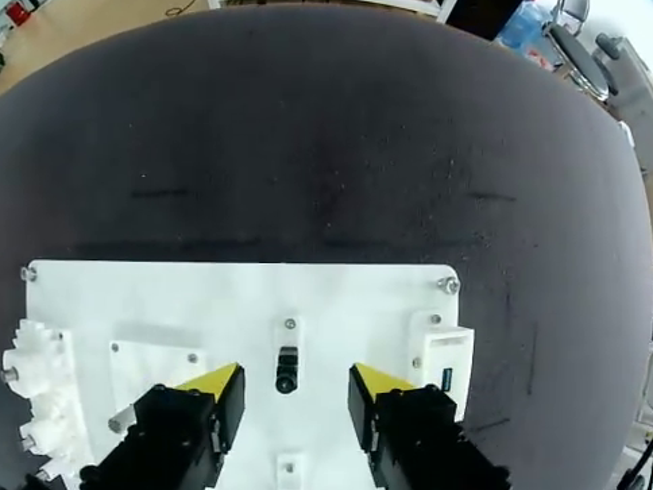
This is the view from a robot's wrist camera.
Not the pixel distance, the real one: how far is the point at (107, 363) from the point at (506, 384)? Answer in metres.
0.260 m.
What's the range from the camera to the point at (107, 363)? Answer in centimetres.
12.1 cm.
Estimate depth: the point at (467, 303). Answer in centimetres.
15.6 cm.
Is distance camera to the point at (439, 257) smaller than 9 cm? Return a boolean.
False
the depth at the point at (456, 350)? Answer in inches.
4.9 in.
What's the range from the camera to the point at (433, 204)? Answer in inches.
6.4 in.
